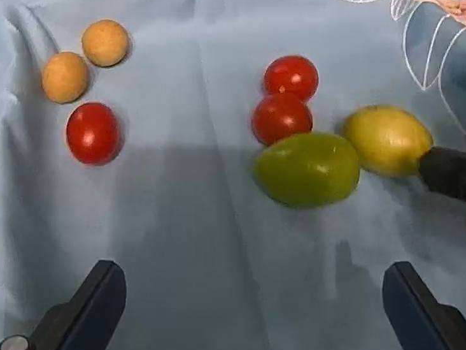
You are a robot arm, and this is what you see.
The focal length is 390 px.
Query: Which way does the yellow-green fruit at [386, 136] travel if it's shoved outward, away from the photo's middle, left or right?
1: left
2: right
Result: 2
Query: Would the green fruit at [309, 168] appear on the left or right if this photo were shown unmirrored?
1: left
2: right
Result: 2
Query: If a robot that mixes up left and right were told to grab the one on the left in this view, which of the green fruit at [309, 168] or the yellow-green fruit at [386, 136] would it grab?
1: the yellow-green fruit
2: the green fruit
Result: 1
